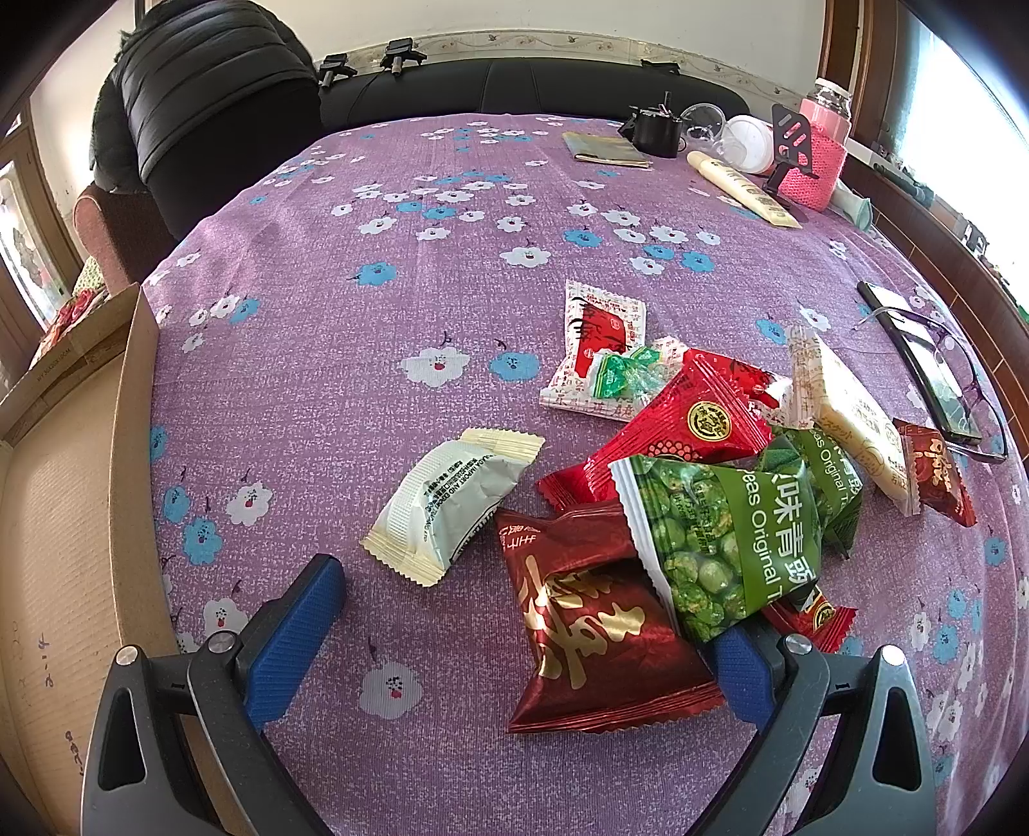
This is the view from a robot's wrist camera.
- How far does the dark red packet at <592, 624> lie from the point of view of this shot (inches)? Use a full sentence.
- The camera is separated from the dark red packet at <592, 624> by 3.0 in.
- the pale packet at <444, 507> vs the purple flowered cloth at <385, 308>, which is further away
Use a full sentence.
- Given the pale packet at <444, 507> and the purple flowered cloth at <385, 308>, the farther one from the lens is the purple flowered cloth.
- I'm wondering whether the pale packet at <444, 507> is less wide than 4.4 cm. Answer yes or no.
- Yes.
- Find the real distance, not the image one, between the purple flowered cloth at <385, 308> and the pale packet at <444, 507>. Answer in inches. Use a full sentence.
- The distance separating the purple flowered cloth at <385, 308> and the pale packet at <444, 507> is roughly 4.7 in.
